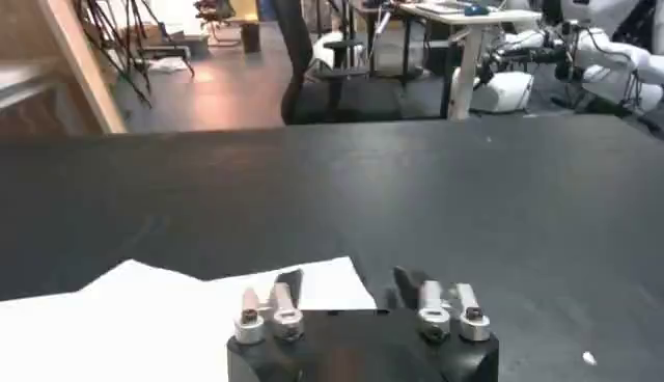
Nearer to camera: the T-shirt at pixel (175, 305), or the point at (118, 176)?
The T-shirt at pixel (175, 305)
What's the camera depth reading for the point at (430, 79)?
134.0 inches
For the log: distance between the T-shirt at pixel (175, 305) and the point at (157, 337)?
1.0 inches
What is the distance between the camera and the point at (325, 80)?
54.3 inches
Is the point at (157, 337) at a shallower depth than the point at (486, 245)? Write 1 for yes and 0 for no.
1
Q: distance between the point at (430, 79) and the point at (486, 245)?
136.3 inches
